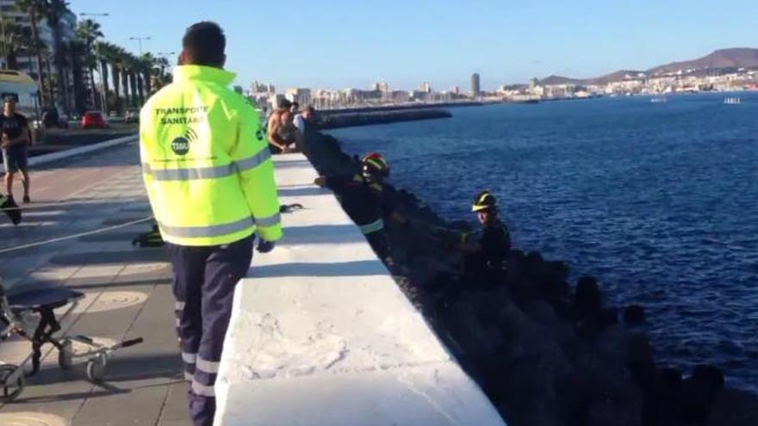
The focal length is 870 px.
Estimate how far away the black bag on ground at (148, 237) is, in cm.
950.0
